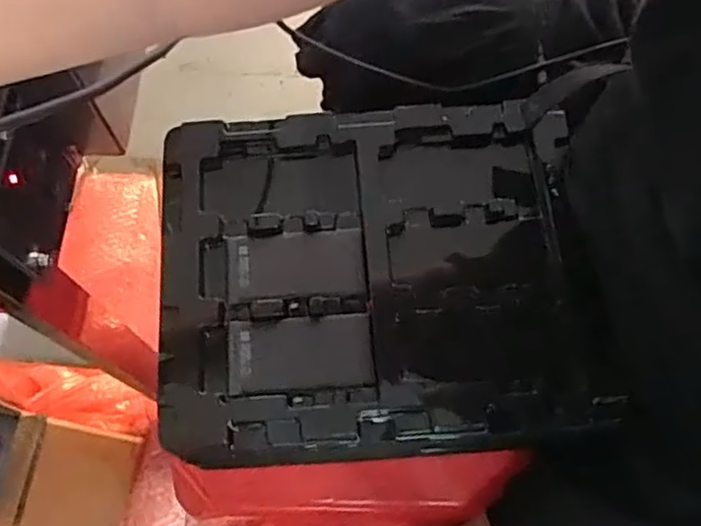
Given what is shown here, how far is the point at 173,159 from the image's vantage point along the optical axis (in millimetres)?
444

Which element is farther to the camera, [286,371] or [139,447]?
[139,447]

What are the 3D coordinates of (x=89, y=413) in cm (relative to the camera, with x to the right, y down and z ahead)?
(-35.5, 20.4, 87.9)

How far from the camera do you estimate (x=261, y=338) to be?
1.299 feet

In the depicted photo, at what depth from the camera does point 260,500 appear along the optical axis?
1.556 feet

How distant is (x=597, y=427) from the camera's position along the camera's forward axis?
0.384 meters

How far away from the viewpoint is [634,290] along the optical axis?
430 mm

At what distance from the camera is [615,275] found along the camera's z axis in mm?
434

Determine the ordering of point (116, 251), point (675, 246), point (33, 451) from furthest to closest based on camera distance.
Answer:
point (116, 251)
point (33, 451)
point (675, 246)

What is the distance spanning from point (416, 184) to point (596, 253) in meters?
0.125

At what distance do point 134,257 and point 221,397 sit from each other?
0.721 meters

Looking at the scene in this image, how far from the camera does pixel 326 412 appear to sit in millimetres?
378

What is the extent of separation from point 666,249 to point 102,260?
843 mm

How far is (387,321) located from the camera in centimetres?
40.3

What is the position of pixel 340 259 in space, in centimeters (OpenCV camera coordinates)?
(-0.7, -0.2, 42.0)

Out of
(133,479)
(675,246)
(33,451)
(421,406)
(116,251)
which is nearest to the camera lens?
(421,406)

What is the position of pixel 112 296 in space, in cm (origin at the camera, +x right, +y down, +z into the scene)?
(-36.8, 5.3, 100.3)

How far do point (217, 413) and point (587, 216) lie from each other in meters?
0.269

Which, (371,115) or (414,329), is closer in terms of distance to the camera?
(414,329)

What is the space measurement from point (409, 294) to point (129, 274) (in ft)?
2.396

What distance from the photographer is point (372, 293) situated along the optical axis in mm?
410

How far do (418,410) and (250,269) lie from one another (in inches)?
5.29
